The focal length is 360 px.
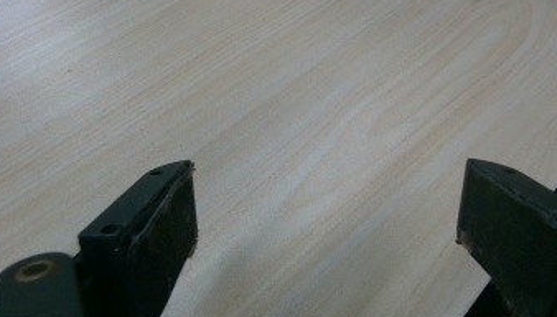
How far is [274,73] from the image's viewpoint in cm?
16.5

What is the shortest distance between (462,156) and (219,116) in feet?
0.34

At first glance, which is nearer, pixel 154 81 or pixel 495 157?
pixel 495 157

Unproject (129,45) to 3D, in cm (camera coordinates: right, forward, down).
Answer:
(-7.1, 17.6, -5.4)

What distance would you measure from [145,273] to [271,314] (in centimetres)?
5.8

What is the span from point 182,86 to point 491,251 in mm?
135

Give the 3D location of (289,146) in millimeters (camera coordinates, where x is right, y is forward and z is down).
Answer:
(5, 146, -5)

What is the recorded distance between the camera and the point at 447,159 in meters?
0.14

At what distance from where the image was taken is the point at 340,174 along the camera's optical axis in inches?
5.48

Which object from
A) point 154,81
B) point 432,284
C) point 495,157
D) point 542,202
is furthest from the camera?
point 154,81

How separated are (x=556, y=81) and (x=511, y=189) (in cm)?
12.6

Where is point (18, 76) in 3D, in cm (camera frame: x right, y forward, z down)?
(-11.7, 16.7, -3.7)

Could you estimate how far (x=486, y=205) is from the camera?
0.264 ft

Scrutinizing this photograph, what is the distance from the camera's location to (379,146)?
0.14 m

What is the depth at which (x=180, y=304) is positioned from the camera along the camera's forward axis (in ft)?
0.39

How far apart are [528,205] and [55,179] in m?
0.15

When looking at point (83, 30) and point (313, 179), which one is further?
point (83, 30)

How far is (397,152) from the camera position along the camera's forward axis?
14.3 cm

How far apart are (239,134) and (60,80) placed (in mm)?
88

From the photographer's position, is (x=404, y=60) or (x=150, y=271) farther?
(x=404, y=60)

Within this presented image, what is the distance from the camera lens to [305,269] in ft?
0.40

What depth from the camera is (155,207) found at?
0.08 meters

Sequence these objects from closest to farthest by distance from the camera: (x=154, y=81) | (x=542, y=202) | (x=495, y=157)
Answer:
(x=542, y=202), (x=495, y=157), (x=154, y=81)
